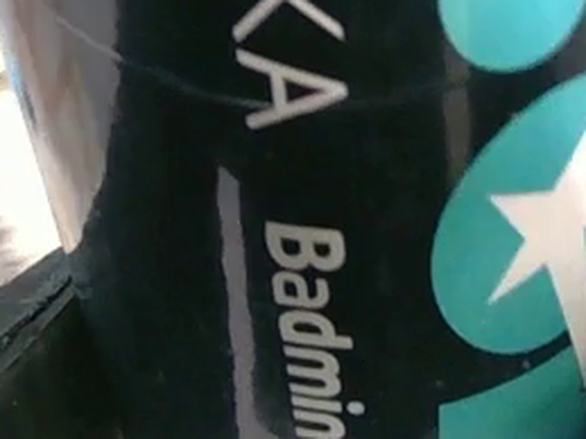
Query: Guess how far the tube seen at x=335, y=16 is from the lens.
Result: 6.3 cm
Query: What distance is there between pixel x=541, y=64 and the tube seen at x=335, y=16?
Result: 1.6 cm
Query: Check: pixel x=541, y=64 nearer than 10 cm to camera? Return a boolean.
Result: True
